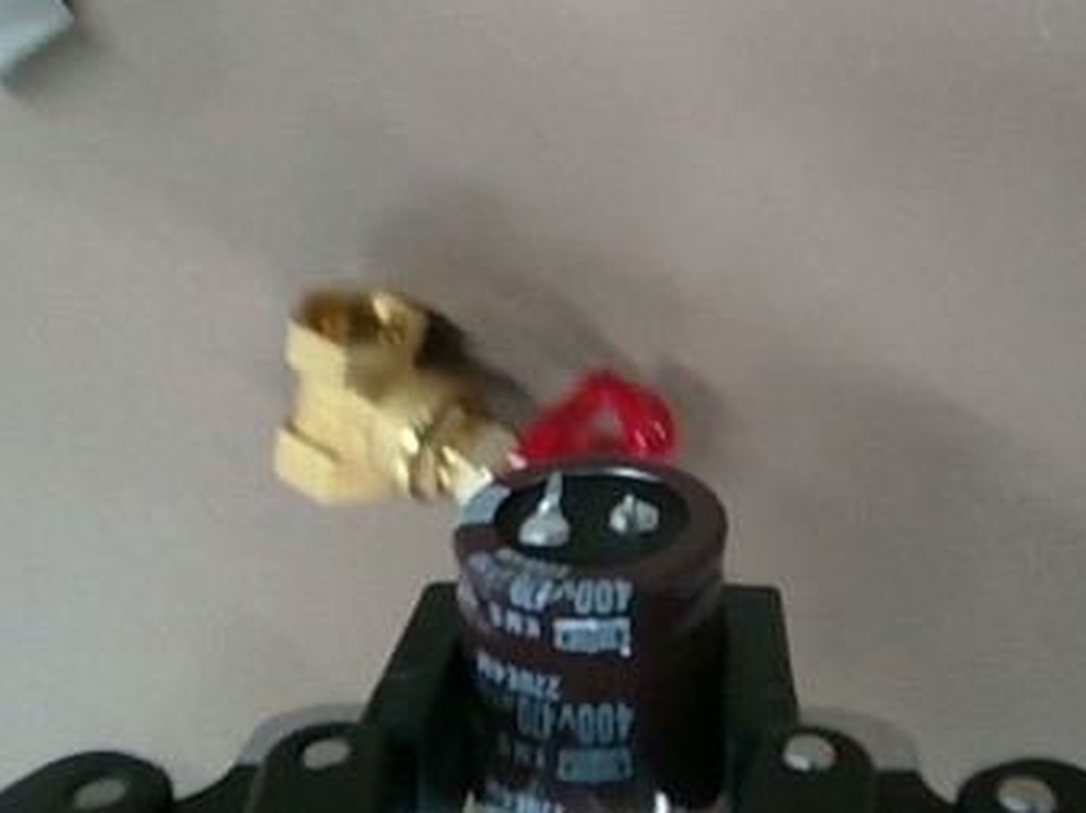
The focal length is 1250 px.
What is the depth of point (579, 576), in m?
0.13
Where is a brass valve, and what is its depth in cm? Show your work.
Pixel: (390, 422)
Opposite edges: (396, 297), (396, 493)
Size in the image = 493 - 297 = 196 px
Physical size ≈ 3.7 cm
Distance = focal length · physical size / size in the image = 1250 · 3.7 / 196 = 23.6 cm
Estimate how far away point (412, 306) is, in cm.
24.3
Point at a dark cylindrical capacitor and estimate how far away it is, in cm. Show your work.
Pixel: (589, 560)
Opposite edges: (480, 698), (718, 698)
Size in the image = 718 - 480 = 238 px
Physical size ≈ 2.6 cm
Distance = focal length · physical size / size in the image = 1250 · 2.6 / 238 = 13.7 cm
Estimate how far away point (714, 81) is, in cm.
21.5
